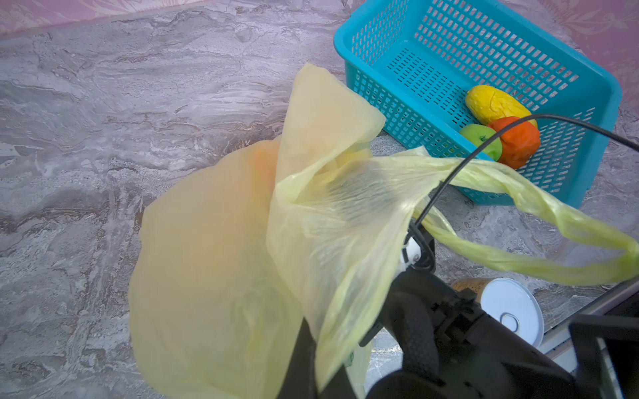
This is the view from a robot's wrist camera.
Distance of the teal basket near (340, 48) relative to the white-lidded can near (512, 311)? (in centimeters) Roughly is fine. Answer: 36 centimeters
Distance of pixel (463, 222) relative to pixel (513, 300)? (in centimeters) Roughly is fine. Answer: 12 centimeters
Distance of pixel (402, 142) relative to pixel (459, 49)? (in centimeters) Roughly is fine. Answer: 21 centimeters
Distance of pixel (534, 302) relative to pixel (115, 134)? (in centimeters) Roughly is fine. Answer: 60 centimeters
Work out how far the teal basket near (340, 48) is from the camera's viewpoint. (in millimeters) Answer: 290 millimeters
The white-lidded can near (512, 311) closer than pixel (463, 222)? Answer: yes
